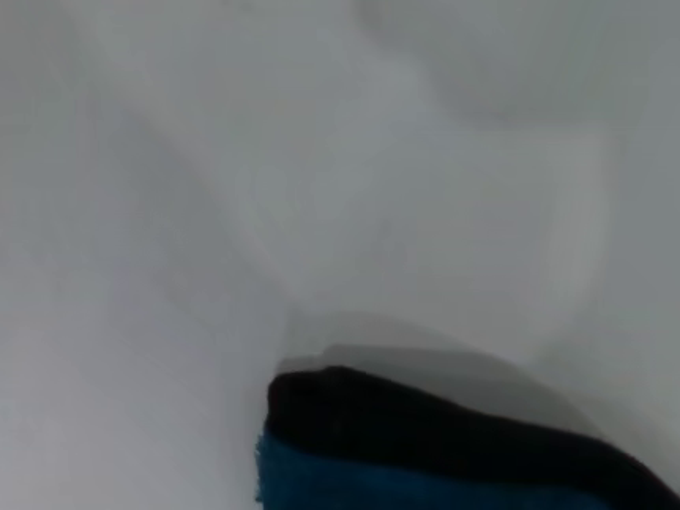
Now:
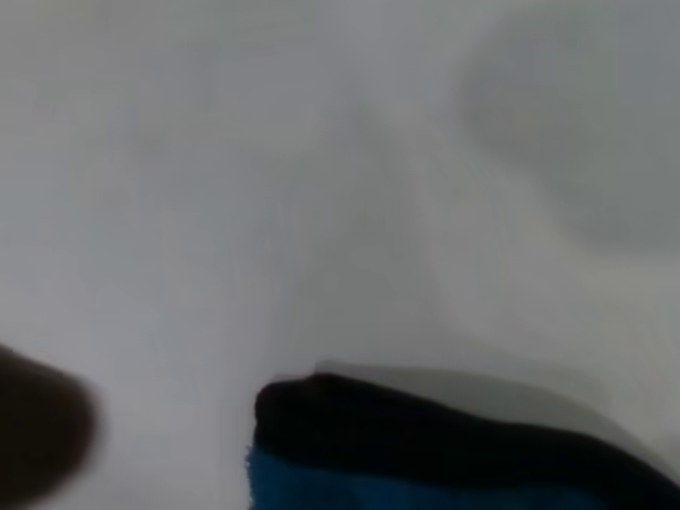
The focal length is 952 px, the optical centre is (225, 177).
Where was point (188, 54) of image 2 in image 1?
out of view
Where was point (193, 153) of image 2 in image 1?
out of view
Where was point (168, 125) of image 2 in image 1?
out of view
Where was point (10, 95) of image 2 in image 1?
out of view
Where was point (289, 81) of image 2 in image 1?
out of view
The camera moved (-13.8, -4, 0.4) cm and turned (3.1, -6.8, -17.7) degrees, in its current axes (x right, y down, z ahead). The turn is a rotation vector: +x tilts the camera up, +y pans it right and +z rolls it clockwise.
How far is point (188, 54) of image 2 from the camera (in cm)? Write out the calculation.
Same point in image 1: out of view, so can't triangulate
Estimated depth ≈ 20.6 cm
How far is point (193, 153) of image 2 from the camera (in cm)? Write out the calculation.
Same point in image 1: out of view, so can't triangulate
Estimated depth ≈ 20.5 cm
